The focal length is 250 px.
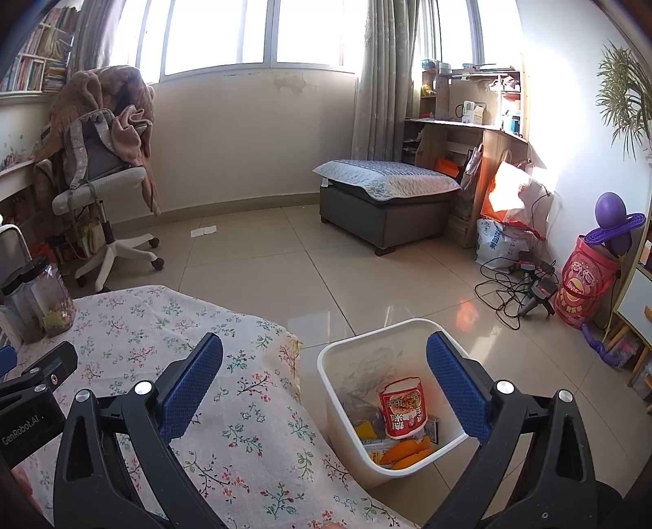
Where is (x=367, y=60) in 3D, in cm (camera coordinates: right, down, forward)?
(26.6, -132.8, 119.8)

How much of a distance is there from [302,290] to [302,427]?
0.67 metres

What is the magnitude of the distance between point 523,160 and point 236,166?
1.82 meters

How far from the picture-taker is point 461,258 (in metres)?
1.16

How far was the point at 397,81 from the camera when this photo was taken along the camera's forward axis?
1355mm

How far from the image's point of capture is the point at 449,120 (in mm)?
1476

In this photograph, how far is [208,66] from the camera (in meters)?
1.16

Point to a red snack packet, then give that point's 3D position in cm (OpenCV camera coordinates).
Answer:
[404,403], at (12.9, 22.8, 35.9)

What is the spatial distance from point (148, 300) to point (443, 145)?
191.7 centimetres

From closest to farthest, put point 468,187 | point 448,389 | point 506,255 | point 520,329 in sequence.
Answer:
point 448,389, point 520,329, point 506,255, point 468,187

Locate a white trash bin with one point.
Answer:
(346,346)

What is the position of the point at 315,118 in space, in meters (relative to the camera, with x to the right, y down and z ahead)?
(-0.079, -1.050, 1.569)

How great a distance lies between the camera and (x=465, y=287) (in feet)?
3.09

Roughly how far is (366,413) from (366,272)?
2.233 feet

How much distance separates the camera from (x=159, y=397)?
60 mm

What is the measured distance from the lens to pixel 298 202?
1833 millimetres

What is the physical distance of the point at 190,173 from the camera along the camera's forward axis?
1.48 m

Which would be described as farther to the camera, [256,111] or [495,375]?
[256,111]

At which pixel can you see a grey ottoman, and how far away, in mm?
(387,195), 975 mm

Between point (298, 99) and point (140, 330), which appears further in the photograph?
point (298, 99)
